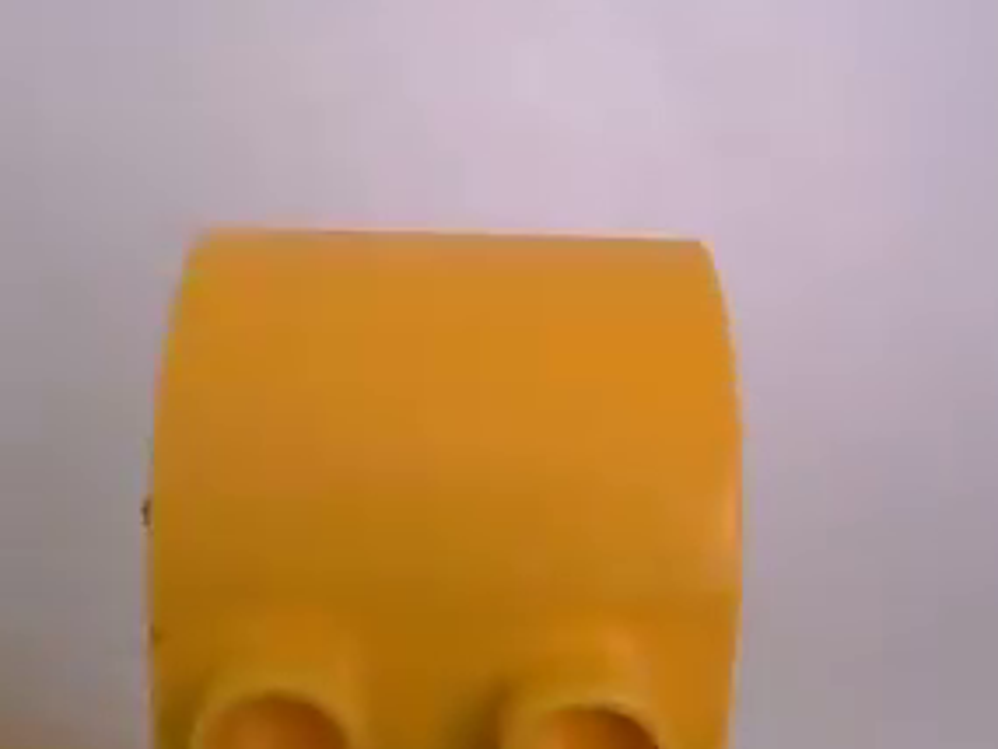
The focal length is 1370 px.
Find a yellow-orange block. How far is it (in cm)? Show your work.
Location: (442, 453)
Edges: (152, 686), (726, 703)
Span in the image = √((726 − 152)² + (703 − 686)²) = 574 px
Actual span ≈ 2.9 cm
Depth = focal length × actual span ÷ span in the image = 1370 × 2.9 ÷ 574 = 6.9 cm
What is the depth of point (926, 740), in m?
0.223
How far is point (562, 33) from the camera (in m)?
0.207
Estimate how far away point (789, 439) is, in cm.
21.6
